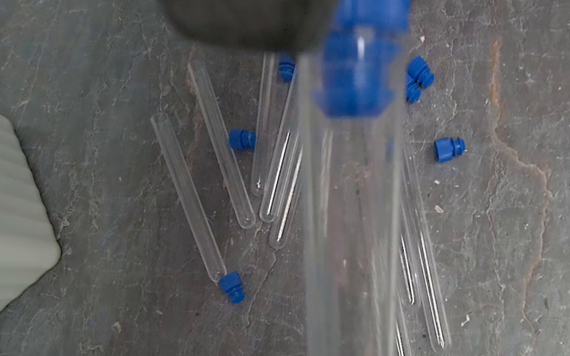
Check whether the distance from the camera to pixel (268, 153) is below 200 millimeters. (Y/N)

N

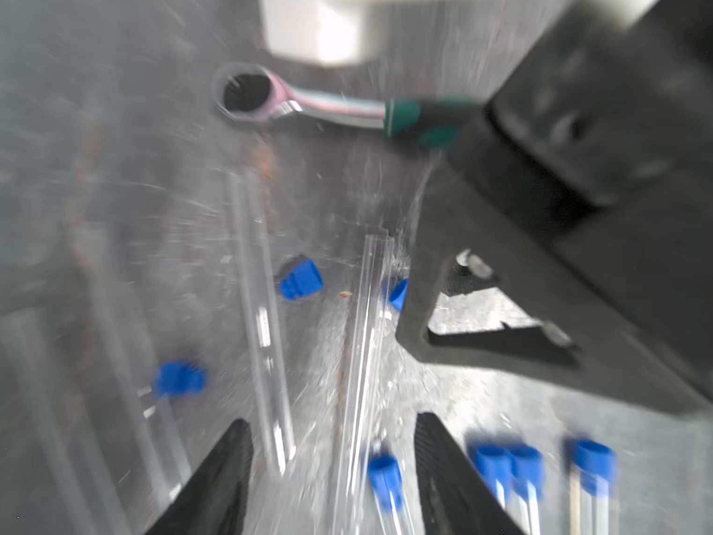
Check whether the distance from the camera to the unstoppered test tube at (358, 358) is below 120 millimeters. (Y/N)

N

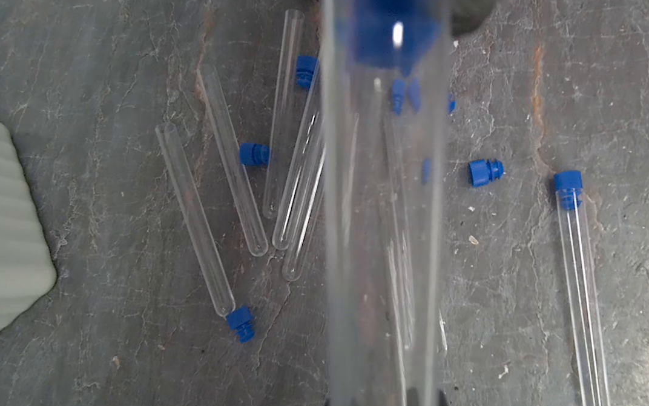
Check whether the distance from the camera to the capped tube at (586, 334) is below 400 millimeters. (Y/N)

Y

